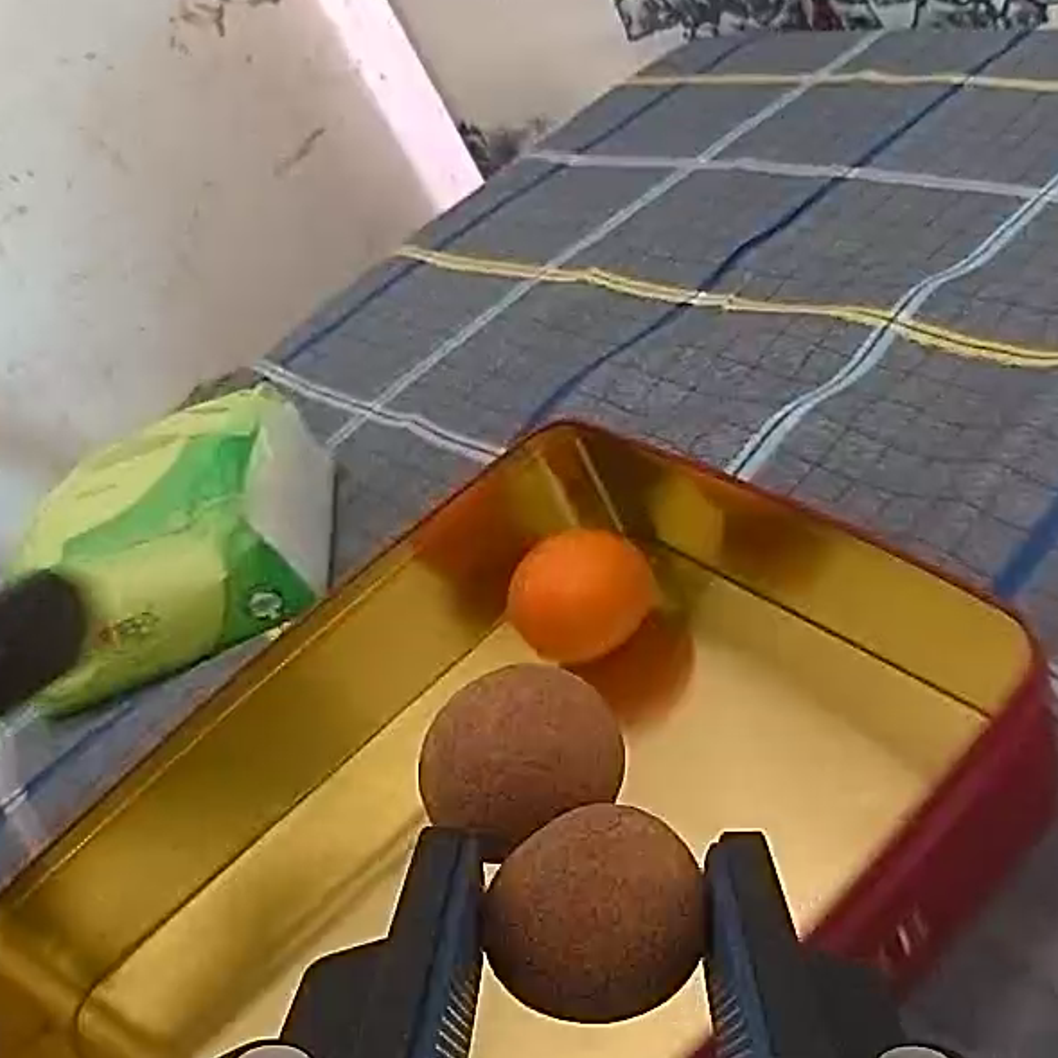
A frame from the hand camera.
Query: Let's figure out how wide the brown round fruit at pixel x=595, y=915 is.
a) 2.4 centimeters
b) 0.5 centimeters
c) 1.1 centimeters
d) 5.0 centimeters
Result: a)
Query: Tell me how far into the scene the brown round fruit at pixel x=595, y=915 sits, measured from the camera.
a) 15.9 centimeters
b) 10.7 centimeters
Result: b)
